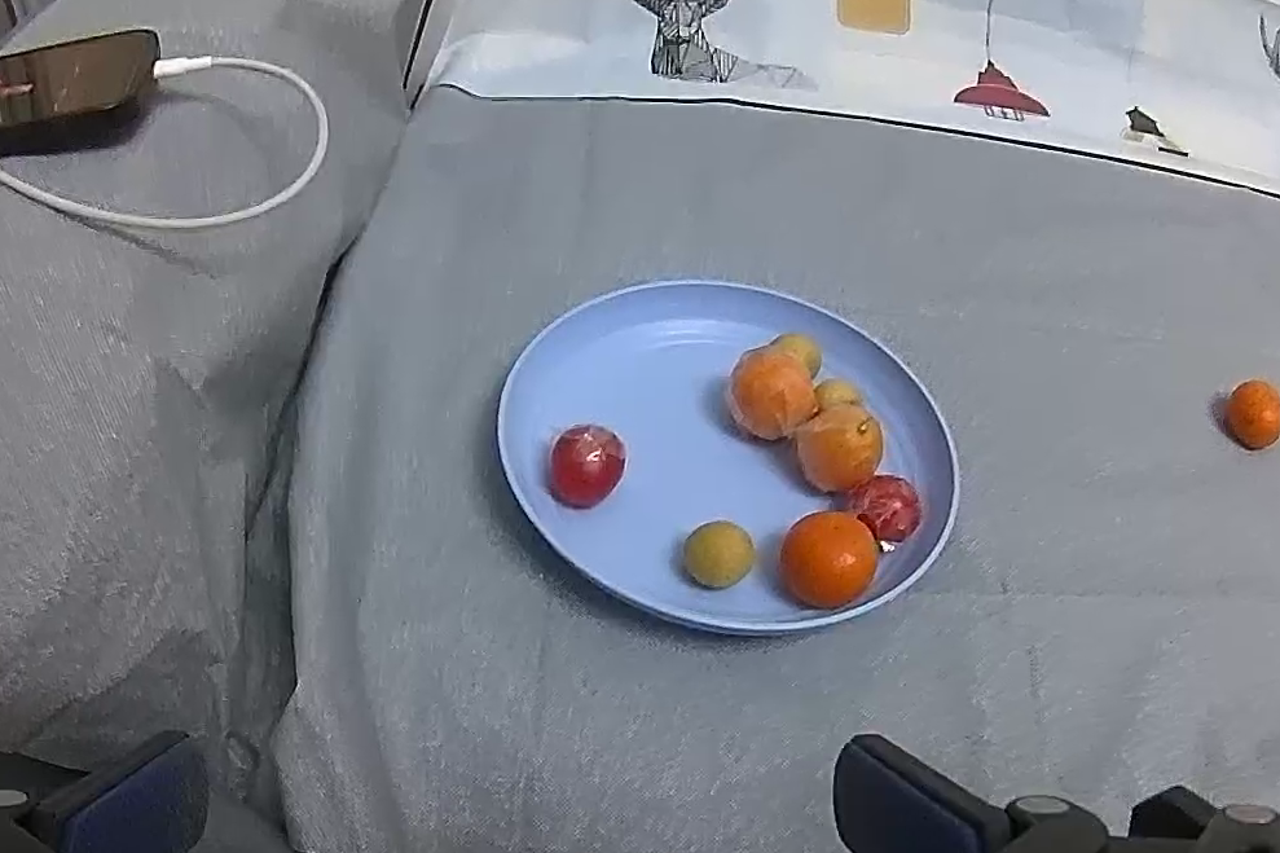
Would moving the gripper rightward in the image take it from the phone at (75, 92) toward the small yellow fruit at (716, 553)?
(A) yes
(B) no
(A)
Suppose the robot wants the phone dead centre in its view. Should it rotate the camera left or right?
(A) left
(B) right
(A)
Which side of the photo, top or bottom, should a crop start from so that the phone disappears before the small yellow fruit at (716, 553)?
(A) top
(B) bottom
(A)
